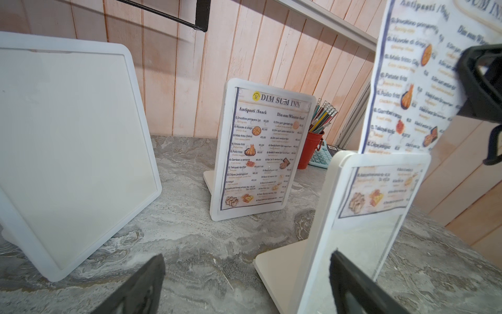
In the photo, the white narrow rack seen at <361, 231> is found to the right of the gripper.
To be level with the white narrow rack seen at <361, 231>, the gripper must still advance 6.1 centimetres.
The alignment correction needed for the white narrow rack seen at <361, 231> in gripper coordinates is 11.2 centimetres right and 4.7 centimetres down.
